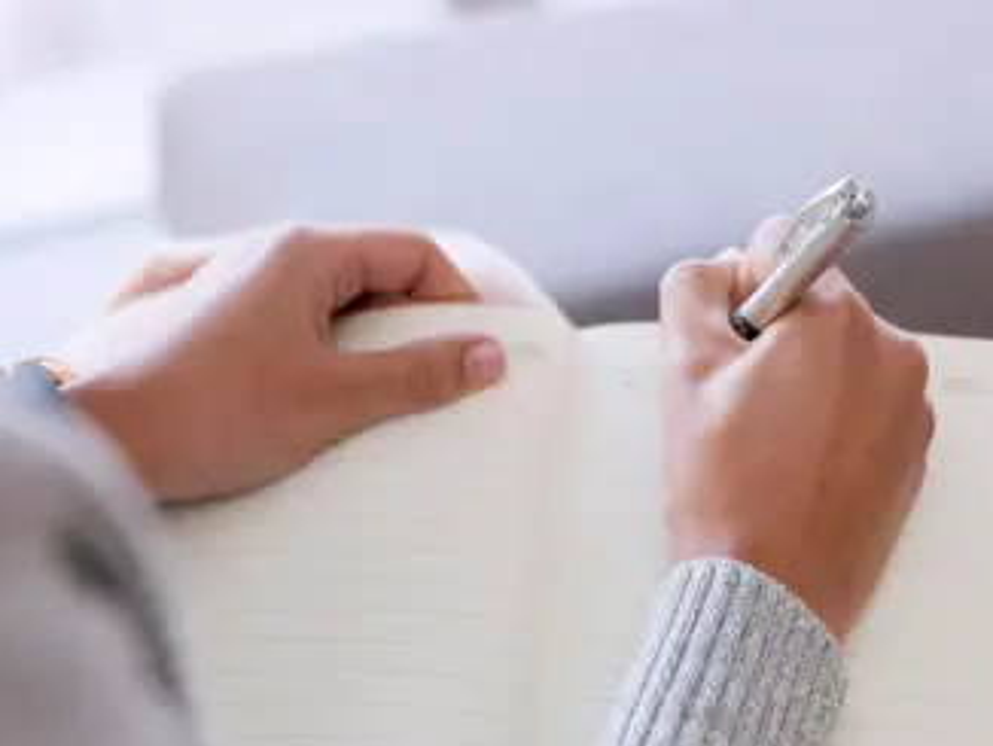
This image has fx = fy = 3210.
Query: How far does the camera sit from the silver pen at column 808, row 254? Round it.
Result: 108 centimeters
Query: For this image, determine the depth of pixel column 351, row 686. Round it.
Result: 105 centimeters
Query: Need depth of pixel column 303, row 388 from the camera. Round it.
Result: 111 centimeters
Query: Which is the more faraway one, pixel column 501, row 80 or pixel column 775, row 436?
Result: pixel column 501, row 80
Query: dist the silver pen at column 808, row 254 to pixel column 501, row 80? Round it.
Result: 46 centimeters
